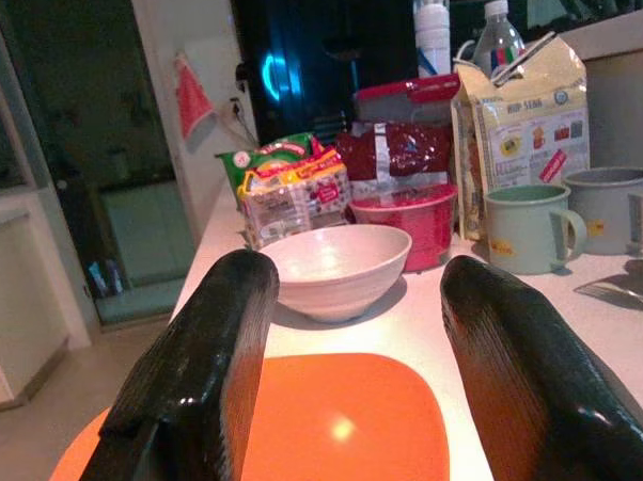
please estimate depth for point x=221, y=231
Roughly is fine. 82 centimeters
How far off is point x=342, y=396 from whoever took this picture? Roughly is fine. 29 centimeters
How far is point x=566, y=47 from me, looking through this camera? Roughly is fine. 51 centimeters
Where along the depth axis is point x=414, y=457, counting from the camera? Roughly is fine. 24 centimeters
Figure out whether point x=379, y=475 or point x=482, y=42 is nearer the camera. point x=379, y=475
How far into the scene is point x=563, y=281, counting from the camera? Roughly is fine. 41 centimeters
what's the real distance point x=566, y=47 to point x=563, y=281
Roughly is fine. 29 centimeters
